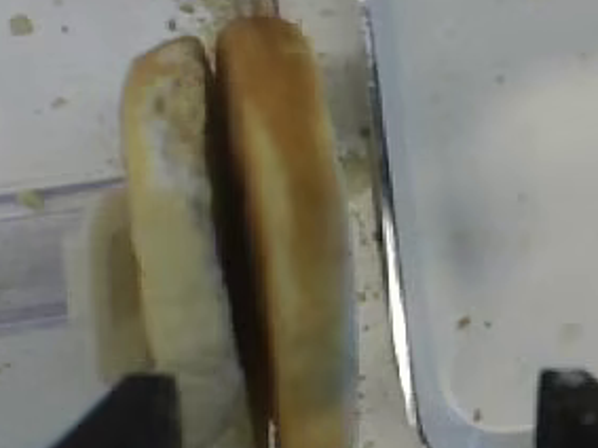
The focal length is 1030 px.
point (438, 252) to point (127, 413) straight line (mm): 165
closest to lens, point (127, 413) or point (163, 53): point (127, 413)
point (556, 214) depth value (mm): 262
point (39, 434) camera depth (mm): 267
